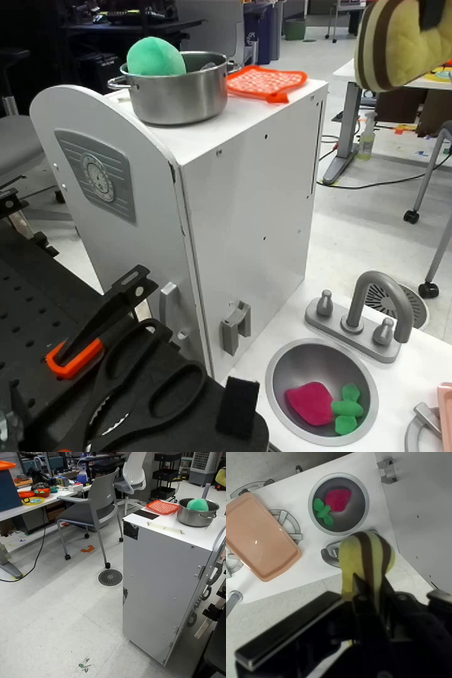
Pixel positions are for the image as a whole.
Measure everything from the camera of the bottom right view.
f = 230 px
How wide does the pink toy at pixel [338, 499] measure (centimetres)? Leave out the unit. 6.1
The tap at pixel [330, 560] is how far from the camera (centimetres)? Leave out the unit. 51.8
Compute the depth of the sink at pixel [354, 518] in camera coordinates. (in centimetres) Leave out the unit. 64.5
